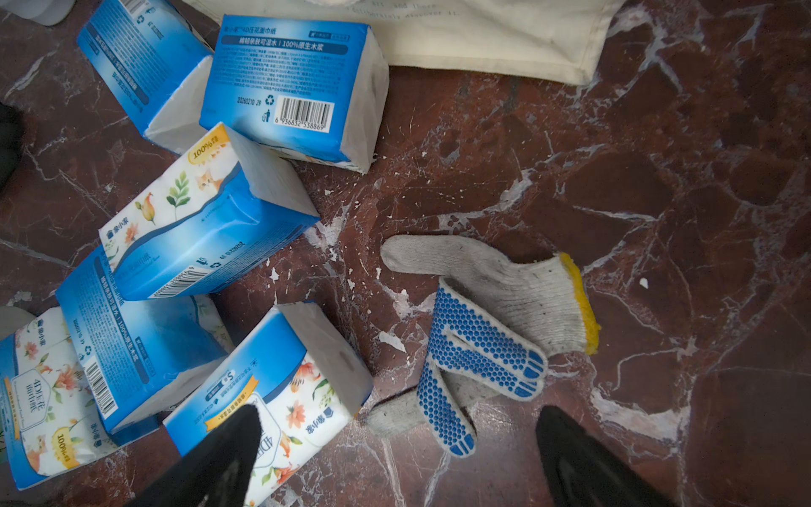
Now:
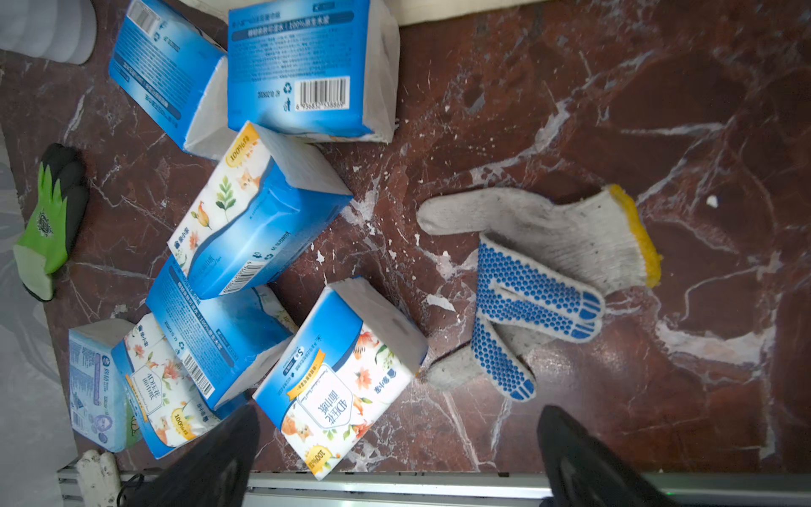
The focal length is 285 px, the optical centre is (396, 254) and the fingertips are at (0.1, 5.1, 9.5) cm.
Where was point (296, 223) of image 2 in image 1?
[252, 234]
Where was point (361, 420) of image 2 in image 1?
[286, 462]
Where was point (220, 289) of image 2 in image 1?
[150, 291]
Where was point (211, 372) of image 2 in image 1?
[118, 386]
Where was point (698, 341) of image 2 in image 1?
[626, 412]
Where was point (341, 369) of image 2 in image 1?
[272, 401]
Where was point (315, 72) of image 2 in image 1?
[301, 92]
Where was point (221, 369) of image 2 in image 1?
[131, 385]
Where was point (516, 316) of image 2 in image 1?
[465, 366]
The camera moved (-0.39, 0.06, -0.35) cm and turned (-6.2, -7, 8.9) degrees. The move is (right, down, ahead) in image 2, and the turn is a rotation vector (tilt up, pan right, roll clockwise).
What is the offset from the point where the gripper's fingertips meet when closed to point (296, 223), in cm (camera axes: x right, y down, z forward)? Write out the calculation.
Same point in image 1: (252, 234)
Lens distortion: small
Without the rotation = (252, 234) rotated by (6.2, 7, -8.9) degrees = (289, 224)
Shift in x = 289 - 296 = -7 px, too small to triangulate
Depth by eye ≈ 22.7 cm
Right of the camera ≈ -8.0 cm
Down from the camera ≈ -2.3 cm
Offset = (right, down, depth) - fingertips = (-8.0, -2.3, 22.7) - (0.1, 5.1, 9.5) = (-8.1, -7.4, 13.2) cm
Between the fingers? no
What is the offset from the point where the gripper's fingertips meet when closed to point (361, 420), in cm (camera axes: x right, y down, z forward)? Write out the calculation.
Same point in image 1: (286, 462)
Lens distortion: small
Without the rotation = (286, 462) rotated by (6.2, 7, -8.9) degrees = (358, 423)
Shift in x = 358 - 361 = -3 px, too small to triangulate
Depth by eye ≈ 21.8 cm
Right of the camera ≈ -2.6 cm
Down from the camera ≈ 11.8 cm
Offset = (right, down, depth) - fingertips = (-2.6, 11.8, 21.8) - (0.1, 5.1, 9.5) = (-2.7, 6.7, 12.3) cm
Between the fingers? no
